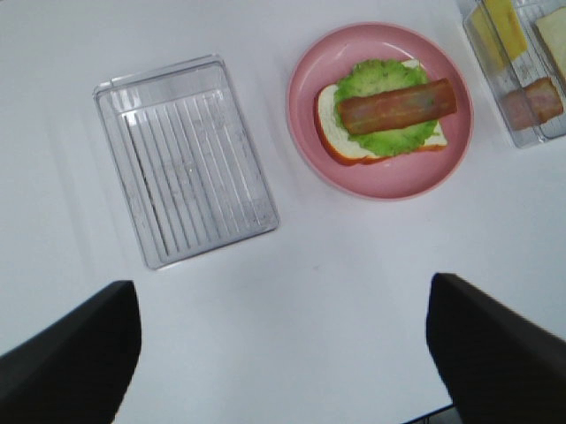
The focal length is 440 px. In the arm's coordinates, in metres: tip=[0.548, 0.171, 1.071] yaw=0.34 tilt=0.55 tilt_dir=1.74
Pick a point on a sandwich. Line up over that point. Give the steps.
Sandwich: pixel (378, 115)
Going straight down, the gripper lands at: (238, 279)
Error right in the image: about 0.142 m
Error up in the image: about 0.176 m
Image right, in the arm's axes = (cos(yaw), sin(yaw)) = (cos(0.34), sin(0.34)) = (0.943, 0.333)
Image up, in the arm's axes = (-sin(yaw), cos(yaw)) = (-0.333, 0.943)
Move = error right * image right + error up * image up = 0.142 * (0.943, 0.333) + 0.176 * (-0.333, 0.943) = (0.075, 0.213) m
Goal = tip + move = (0.548, 0.171) + (0.075, 0.213) = (0.623, 0.384) m
Length of the move = sqrt(0.075^2 + 0.213^2) = 0.226 m
Lined up before moving (within 0.02 m)? 0.226 >= 0.02, so no
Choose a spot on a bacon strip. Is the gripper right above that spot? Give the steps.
Bacon strip: pixel (401, 108)
Going straight down, the gripper lands at: (238, 279)
Error right in the image: about 0.168 m
Error up in the image: about 0.184 m
Image right, in the arm's axes = (cos(yaw), sin(yaw)) = (cos(0.34), sin(0.34)) = (0.943, 0.333)
Image up, in the arm's axes = (-sin(yaw), cos(yaw)) = (-0.333, 0.943)
Move = error right * image right + error up * image up = 0.168 * (0.943, 0.333) + 0.184 * (-0.333, 0.943) = (0.097, 0.229) m
Goal = tip + move = (0.548, 0.171) + (0.097, 0.229) = (0.645, 0.400) m
Length of the move = sqrt(0.097^2 + 0.229^2) = 0.249 m
Lined up (within 0.02 m)? 0.249 >= 0.02, so no
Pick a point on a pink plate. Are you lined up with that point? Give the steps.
Pink plate: pixel (405, 176)
Going straight down, the gripper lands at: (238, 279)
Error right in the image: about 0.182 m
Error up in the image: about 0.116 m
Image right, in the arm's axes = (cos(yaw), sin(yaw)) = (cos(0.34), sin(0.34)) = (0.943, 0.333)
Image up, in the arm's axes = (-sin(yaw), cos(yaw)) = (-0.333, 0.943)
Move = error right * image right + error up * image up = 0.182 * (0.943, 0.333) + 0.116 * (-0.333, 0.943) = (0.133, 0.170) m
Goal = tip + move = (0.548, 0.171) + (0.133, 0.170) = (0.681, 0.341) m
Length of the move = sqrt(0.133^2 + 0.170^2) = 0.216 m
Lined up (within 0.02 m)? 0.216 >= 0.02, so no
